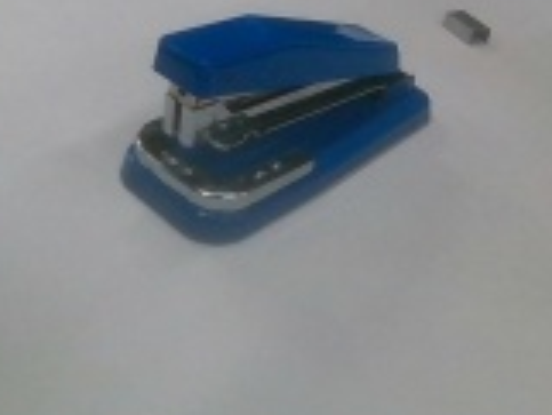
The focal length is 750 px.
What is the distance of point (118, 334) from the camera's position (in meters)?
0.215

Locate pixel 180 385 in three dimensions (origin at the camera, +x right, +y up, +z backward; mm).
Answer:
(-26, -48, -204)

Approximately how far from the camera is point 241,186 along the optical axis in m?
0.248

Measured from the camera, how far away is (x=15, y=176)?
26.4cm

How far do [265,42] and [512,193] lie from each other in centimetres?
11.7

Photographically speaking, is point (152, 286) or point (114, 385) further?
point (152, 286)

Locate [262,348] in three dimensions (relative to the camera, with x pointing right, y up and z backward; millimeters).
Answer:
(-4, -40, -218)

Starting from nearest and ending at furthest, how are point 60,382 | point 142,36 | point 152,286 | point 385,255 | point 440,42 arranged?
point 60,382 < point 152,286 < point 385,255 < point 142,36 < point 440,42

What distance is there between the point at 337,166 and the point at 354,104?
0.033 meters

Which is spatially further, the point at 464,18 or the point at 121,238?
the point at 464,18

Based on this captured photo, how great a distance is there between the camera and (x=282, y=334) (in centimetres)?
22.3

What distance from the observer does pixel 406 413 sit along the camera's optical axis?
208mm

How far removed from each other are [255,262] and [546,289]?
3.82 inches

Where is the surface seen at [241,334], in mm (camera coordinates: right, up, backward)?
(-10, -37, -221)

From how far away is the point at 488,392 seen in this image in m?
0.216

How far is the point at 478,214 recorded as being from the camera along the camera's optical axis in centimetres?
28.1

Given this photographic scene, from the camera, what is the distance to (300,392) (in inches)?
8.19

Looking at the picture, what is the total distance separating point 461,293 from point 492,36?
0.210 meters

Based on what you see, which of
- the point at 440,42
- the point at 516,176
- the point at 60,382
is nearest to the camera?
the point at 60,382

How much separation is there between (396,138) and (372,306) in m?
0.095

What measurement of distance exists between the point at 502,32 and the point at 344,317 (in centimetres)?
24.6

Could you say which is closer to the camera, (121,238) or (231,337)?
(231,337)

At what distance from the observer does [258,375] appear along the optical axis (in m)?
0.210
